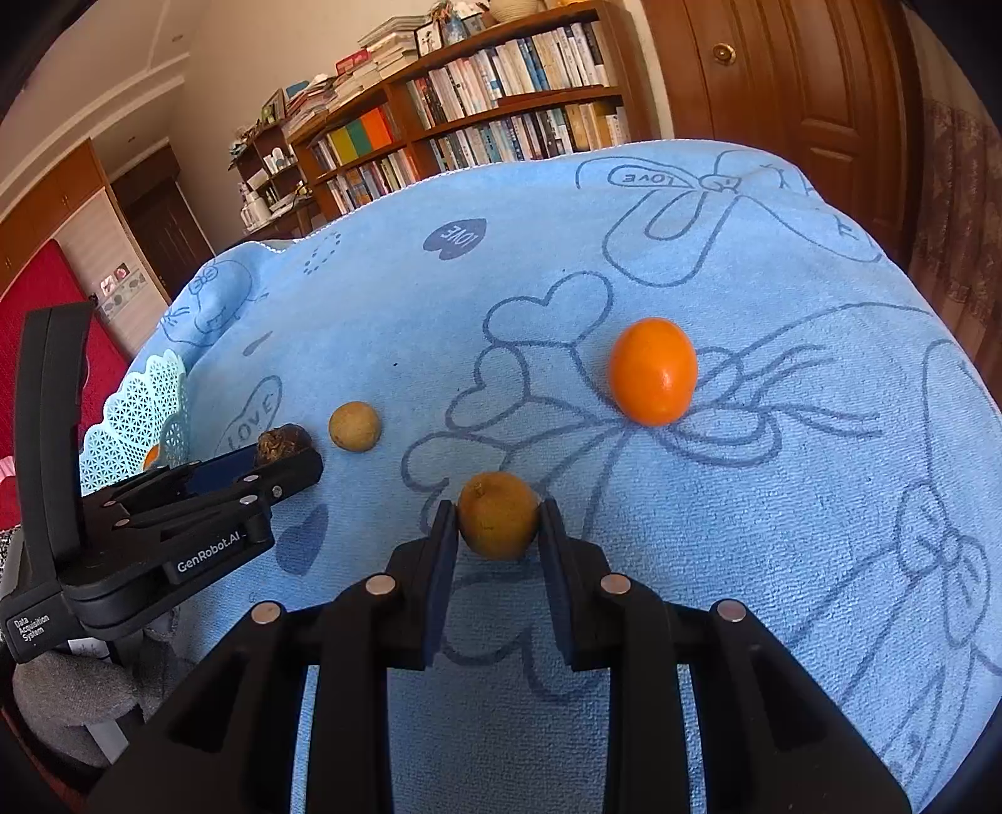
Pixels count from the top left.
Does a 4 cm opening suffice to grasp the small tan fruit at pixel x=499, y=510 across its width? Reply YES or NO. YES
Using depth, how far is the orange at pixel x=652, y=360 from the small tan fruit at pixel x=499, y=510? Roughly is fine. 7 cm
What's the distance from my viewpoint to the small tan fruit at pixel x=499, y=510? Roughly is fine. 11 cm
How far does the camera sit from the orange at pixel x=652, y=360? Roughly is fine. 13 cm
